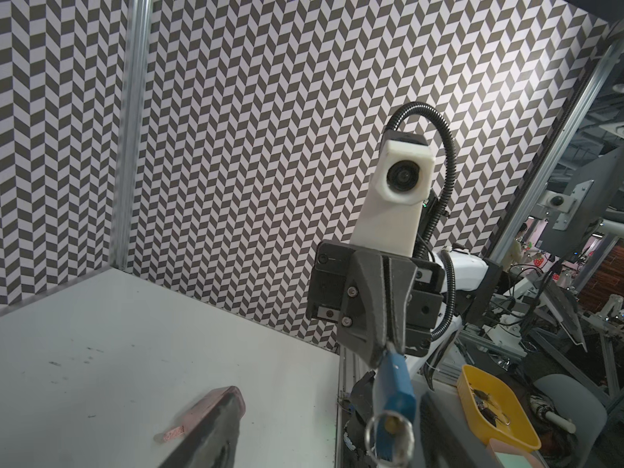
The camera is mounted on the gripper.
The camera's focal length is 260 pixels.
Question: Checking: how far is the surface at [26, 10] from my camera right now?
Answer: 19.1 inches

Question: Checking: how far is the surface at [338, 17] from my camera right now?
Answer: 24.6 inches

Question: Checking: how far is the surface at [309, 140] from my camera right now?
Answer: 27.5 inches

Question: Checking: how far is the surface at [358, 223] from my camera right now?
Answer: 8.2 inches

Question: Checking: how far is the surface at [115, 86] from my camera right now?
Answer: 26.1 inches

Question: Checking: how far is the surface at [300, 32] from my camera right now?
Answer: 25.2 inches

